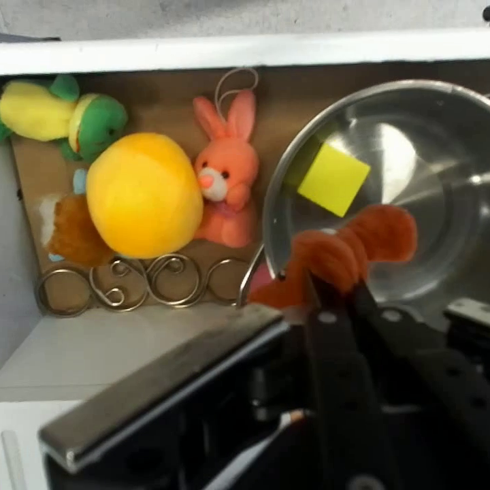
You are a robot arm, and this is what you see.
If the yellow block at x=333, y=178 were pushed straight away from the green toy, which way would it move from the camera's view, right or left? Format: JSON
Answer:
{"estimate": "right"}
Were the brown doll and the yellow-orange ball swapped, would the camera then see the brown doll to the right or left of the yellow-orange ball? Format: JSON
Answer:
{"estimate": "left"}
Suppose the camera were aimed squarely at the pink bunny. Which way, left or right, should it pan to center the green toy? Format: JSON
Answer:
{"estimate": "left"}
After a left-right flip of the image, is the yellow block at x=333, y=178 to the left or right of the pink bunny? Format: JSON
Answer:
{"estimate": "left"}
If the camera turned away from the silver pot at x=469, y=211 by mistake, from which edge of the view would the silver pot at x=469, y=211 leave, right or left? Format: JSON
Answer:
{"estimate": "right"}
